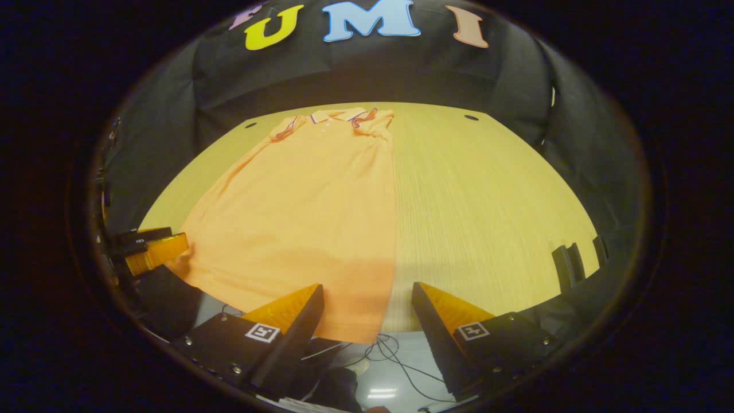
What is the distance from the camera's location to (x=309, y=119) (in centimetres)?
47.5

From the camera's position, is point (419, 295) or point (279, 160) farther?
point (279, 160)

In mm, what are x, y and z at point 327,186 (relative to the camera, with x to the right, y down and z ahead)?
(-57, -41, 253)

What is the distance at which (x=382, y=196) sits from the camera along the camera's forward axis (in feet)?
0.781

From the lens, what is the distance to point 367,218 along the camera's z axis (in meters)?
0.214

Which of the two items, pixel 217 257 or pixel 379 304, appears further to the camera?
pixel 217 257

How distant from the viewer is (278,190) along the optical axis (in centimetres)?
25.2

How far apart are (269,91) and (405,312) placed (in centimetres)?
91.7

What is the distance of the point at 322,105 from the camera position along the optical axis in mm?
611

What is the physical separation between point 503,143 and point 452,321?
19.93 inches

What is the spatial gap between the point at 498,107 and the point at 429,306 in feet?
2.805

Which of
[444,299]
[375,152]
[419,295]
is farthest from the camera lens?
[375,152]

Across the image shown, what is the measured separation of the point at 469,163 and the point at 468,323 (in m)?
0.309

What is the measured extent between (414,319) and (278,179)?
28.8 centimetres

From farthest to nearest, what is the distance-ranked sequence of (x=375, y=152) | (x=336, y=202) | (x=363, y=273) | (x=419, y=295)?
(x=375, y=152)
(x=336, y=202)
(x=363, y=273)
(x=419, y=295)

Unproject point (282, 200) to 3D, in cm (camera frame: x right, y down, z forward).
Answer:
(-12.0, -1.8, 23.8)

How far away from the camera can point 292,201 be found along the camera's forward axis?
9.27 inches

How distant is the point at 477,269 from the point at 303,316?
174 millimetres

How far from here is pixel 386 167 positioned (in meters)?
0.281

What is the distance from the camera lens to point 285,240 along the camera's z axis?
0.631ft

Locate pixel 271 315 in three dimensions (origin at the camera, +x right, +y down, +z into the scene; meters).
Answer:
(-0.060, 0.074, 0.085)

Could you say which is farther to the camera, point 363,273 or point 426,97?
point 426,97

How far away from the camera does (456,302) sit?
0.104 m
